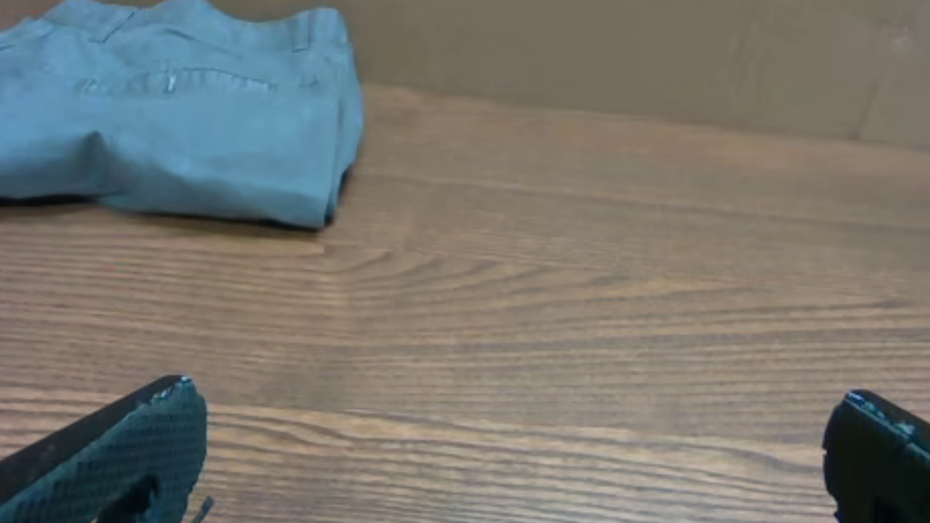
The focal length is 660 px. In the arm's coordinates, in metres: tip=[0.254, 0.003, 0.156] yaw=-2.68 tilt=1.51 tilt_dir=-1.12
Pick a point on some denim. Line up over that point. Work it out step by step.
Denim: pixel (169, 108)
Going straight down, the gripper lands: below the picture
Gap right in the picture: about -0.213 m
Gap up in the picture: about 0.325 m
Picture right, in the arm's axes = (cos(yaw), sin(yaw)) = (cos(-2.68), sin(-2.68)) = (-0.895, -0.445)
Picture up, in the arm's axes = (-sin(yaw), cos(yaw)) = (0.445, -0.895)
Move = gap right * picture right + gap up * picture up = -0.213 * (-0.895, -0.445) + 0.325 * (0.445, -0.895) = (0.335, -0.196) m
New position = tip + move = (0.254, 0.003) + (0.335, -0.196) = (0.589, -0.193) m
Length of the move = sqrt(0.335^2 + (-0.196)^2) = 0.388 m
Lined up before moving (within 0.02 m)? 0.388 >= 0.02, so no
